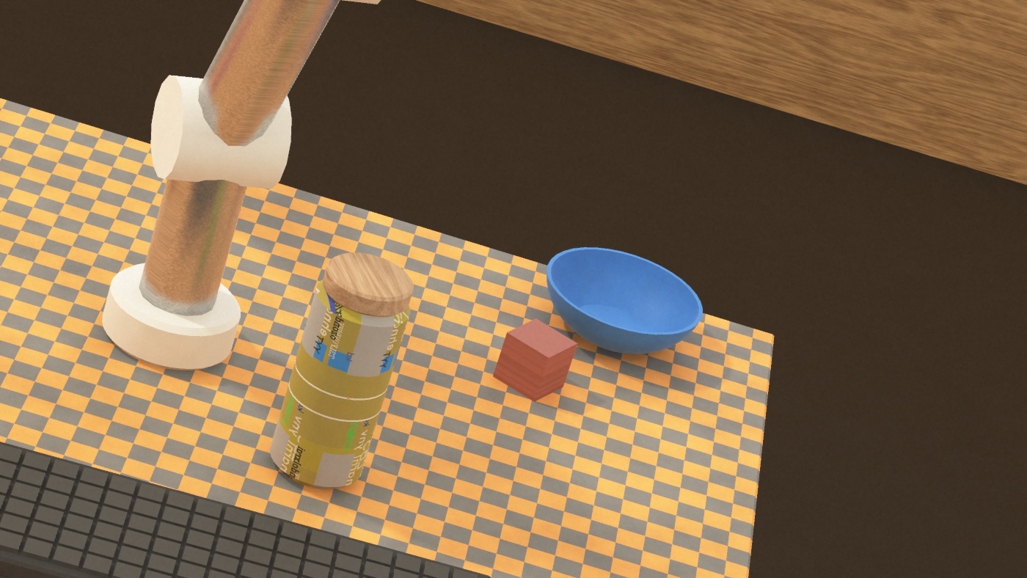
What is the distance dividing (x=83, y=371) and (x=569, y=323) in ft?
1.297

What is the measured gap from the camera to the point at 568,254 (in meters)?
2.671

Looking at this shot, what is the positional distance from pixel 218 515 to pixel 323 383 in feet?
0.380

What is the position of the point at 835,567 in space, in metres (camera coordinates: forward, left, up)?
(4.229, -0.385, -0.333)

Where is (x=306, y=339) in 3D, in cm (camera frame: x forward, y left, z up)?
(232.2, 13.6, -3.3)

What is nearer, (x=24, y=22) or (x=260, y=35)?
(x=260, y=35)

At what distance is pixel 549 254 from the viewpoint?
4.719m

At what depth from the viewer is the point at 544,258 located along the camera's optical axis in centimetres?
470.6

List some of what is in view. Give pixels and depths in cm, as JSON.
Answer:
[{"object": "block", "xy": [535, 359], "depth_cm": 252.8}, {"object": "jar", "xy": [342, 370], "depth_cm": 230.9}]

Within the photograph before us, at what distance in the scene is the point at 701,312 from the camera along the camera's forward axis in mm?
2647

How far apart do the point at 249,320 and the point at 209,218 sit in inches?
5.73

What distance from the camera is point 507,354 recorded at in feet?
8.338

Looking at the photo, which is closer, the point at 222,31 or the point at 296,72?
the point at 296,72

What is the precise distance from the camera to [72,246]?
2549 mm

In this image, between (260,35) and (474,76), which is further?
(474,76)

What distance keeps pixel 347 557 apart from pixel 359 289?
17.4 centimetres

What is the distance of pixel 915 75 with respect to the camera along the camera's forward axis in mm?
5279

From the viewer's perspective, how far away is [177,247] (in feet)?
7.916
